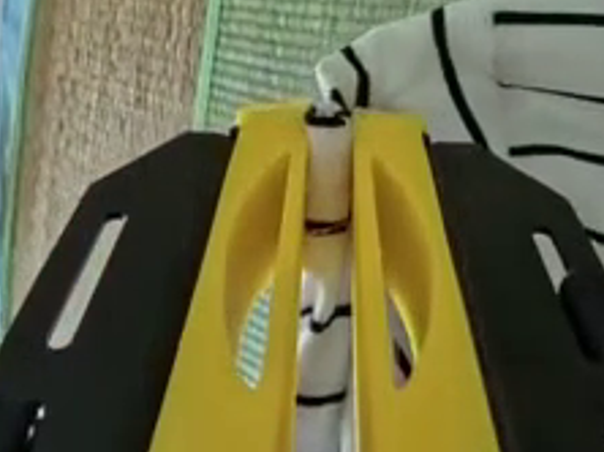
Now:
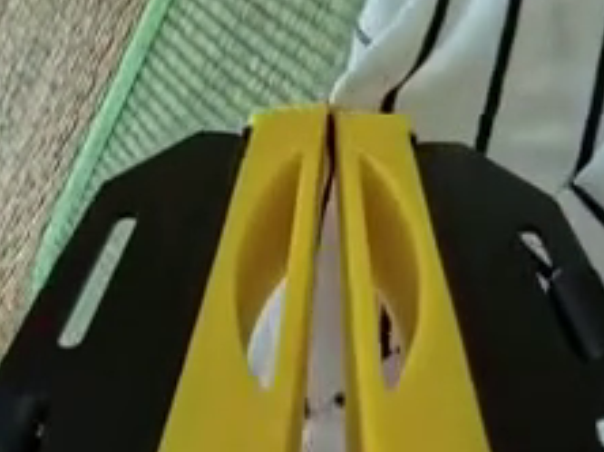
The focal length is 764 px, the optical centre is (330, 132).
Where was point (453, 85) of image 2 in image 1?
hidden
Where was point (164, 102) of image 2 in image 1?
hidden
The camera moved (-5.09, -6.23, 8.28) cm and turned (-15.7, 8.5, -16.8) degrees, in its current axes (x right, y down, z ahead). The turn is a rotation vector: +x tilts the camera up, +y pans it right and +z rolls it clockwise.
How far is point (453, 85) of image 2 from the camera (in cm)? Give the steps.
In image 1: hidden, so can't triangulate
Depth by eye ~ 19.2 cm
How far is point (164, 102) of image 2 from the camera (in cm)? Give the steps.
In image 1: hidden, so can't triangulate
Depth by eye ~ 28.4 cm
